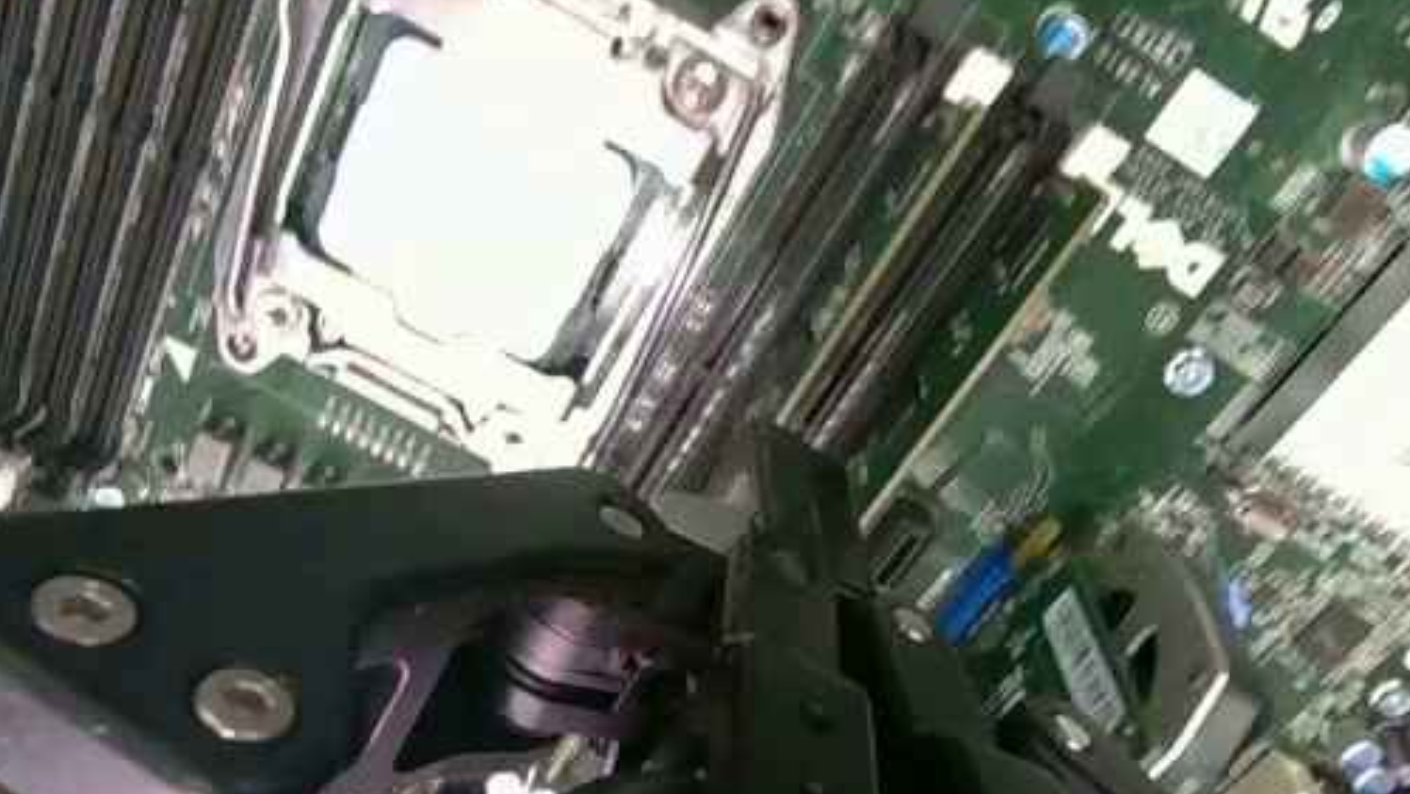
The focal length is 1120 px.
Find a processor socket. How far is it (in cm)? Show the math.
Location: (504, 153)
Opposite edges: (262, 109), (709, 252)
Apparent size = √((709 − 262)² + (252 − 109)²) = 469 px
Actual size ≈ 7.6 cm
Distance from the camera = focal length × actual size / apparent size = 1120 × 7.6 / 469 = 18.1 cm
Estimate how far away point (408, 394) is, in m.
0.204
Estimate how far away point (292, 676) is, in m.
0.077
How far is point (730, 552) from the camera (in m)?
0.132
